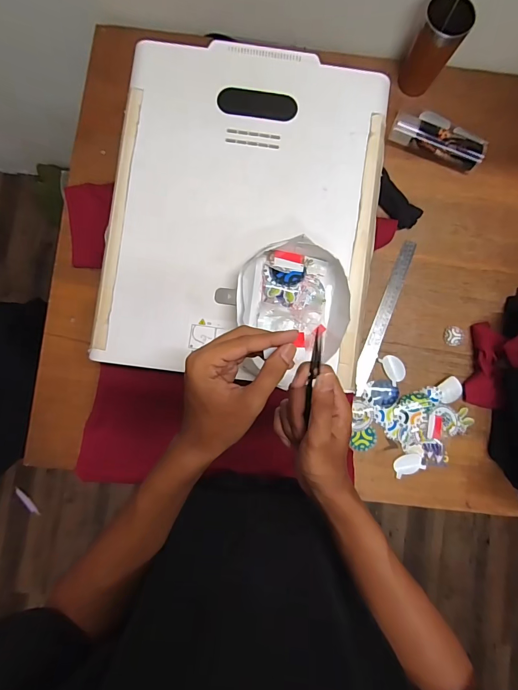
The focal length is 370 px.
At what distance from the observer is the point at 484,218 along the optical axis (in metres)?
0.75

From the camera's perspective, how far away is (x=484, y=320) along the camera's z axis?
2.373ft

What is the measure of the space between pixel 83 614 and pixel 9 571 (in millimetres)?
1515

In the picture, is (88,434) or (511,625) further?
(511,625)

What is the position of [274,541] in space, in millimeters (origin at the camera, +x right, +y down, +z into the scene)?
(18, 222, 414)

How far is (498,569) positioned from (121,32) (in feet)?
6.97

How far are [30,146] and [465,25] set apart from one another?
175.9 cm

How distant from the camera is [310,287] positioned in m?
0.54

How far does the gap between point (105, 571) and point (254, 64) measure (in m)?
0.70

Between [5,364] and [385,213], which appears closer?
[385,213]

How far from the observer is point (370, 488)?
2.293 feet

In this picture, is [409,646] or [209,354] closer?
[209,354]

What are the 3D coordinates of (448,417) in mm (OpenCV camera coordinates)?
(364, 139, 704)

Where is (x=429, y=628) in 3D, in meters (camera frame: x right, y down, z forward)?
(0.164, 0.273, 0.352)

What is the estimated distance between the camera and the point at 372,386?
0.71 m

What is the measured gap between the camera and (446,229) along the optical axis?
726 millimetres

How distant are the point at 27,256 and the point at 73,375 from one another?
3.871 feet

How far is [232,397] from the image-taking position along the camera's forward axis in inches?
12.63

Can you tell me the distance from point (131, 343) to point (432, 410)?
559 mm

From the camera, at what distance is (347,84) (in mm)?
557

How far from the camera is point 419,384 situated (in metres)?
0.71

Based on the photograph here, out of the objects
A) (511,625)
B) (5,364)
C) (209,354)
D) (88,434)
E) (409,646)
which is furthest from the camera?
(511,625)

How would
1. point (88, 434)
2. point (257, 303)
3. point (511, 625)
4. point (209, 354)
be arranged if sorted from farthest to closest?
1. point (511, 625)
2. point (88, 434)
3. point (257, 303)
4. point (209, 354)
